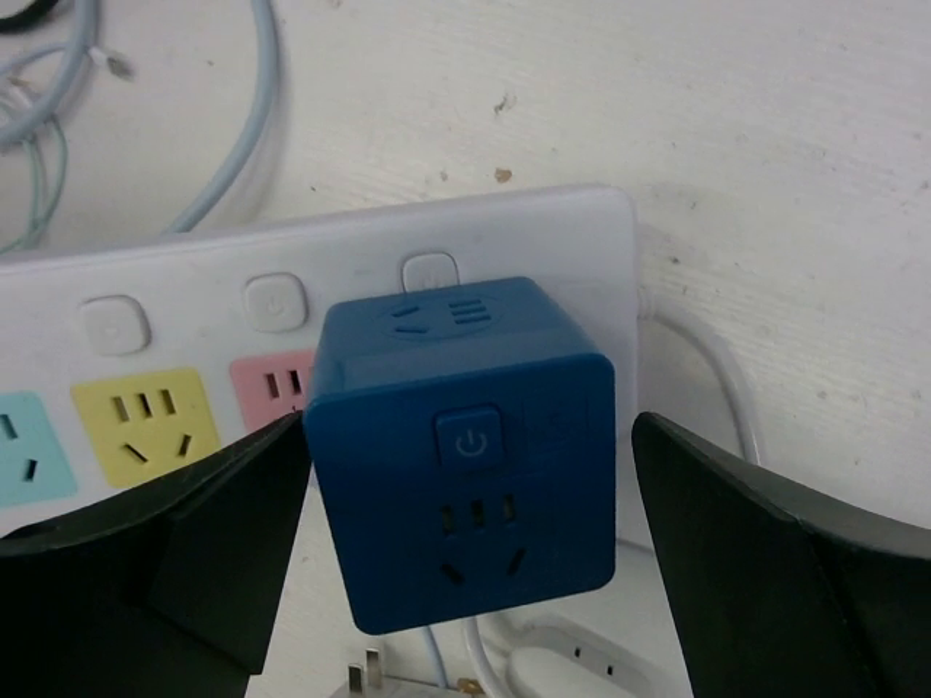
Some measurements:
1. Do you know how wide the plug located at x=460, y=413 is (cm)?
approximately 5.7 cm
